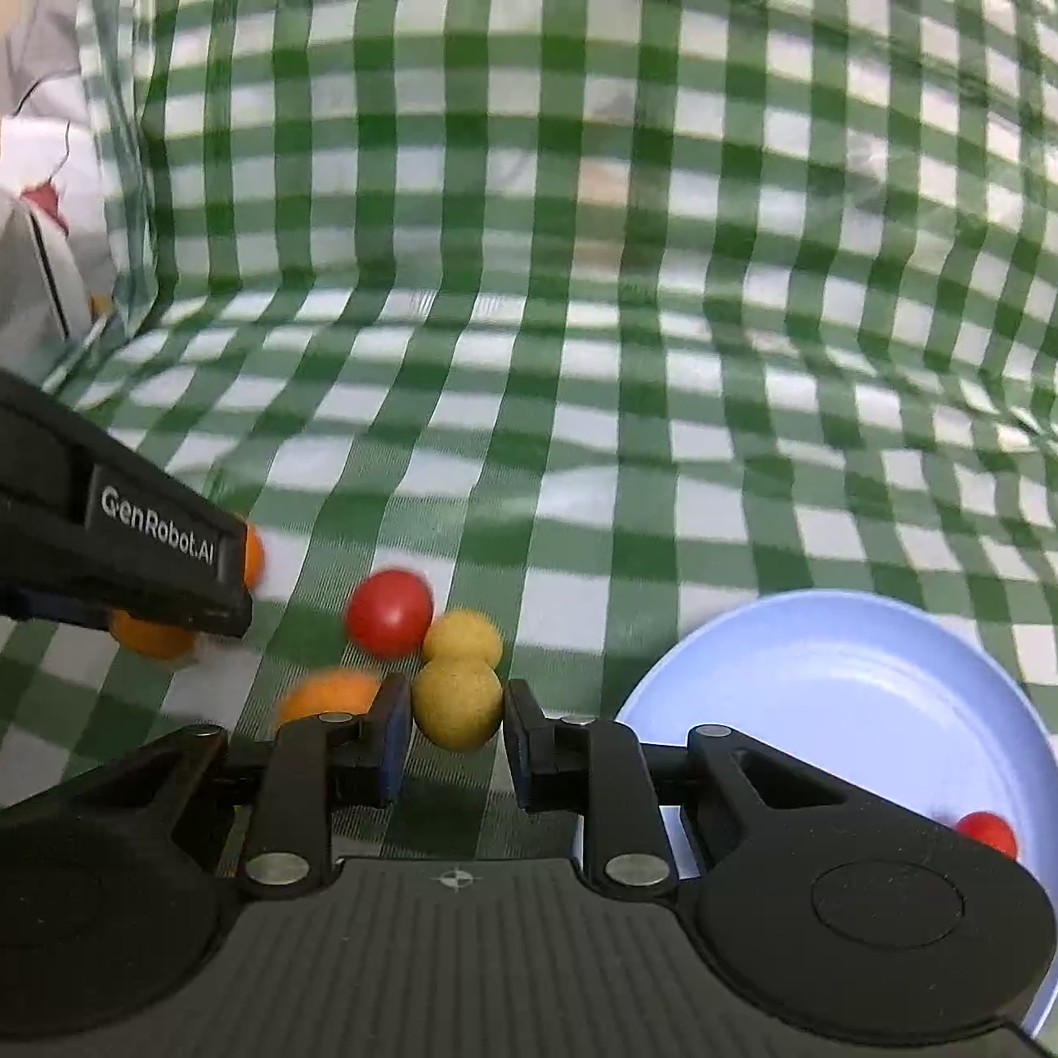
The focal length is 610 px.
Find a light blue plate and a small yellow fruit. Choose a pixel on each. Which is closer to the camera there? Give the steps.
Light blue plate: pixel (856, 684), depth: about 18.2 cm
Small yellow fruit: pixel (456, 692), depth: about 13.2 cm
Depths: 13.2 < 18.2
Answer: small yellow fruit
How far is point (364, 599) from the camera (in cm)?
20.6
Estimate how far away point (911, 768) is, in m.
0.160
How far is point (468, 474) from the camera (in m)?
0.262
